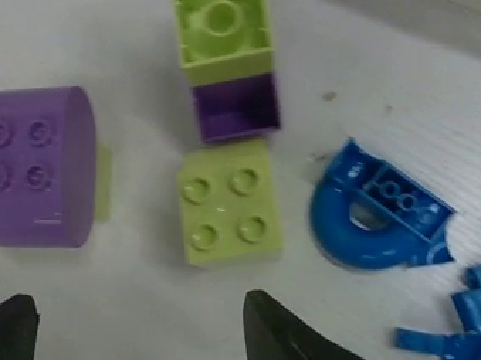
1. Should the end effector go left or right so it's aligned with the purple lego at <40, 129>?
left
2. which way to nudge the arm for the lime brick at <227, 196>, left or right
right
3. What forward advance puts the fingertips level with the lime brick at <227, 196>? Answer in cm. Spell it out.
five centimetres
